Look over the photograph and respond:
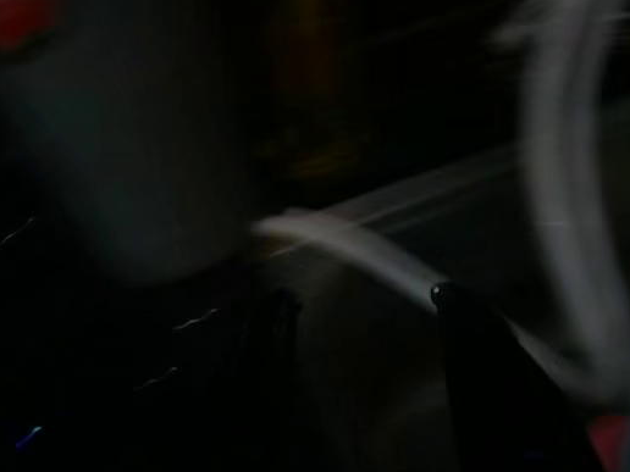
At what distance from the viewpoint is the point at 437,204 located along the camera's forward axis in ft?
1.129

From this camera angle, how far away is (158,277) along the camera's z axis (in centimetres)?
29.2

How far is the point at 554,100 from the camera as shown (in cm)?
22.7

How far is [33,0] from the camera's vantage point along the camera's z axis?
7.43 inches

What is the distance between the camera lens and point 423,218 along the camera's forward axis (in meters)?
0.342

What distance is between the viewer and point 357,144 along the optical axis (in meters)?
0.352

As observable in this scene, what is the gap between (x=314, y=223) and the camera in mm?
325

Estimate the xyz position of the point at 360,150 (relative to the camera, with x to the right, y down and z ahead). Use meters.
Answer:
(0.033, -0.061, 0.352)

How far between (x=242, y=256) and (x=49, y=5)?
161 millimetres

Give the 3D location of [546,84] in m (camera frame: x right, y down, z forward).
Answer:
(0.112, -0.073, 0.235)

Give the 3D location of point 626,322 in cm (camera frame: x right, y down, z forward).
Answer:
(13.4, 3.7, 20.6)

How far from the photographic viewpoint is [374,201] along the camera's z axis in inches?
13.45

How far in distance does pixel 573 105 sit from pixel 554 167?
2.9 centimetres

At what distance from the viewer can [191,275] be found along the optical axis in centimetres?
29.0
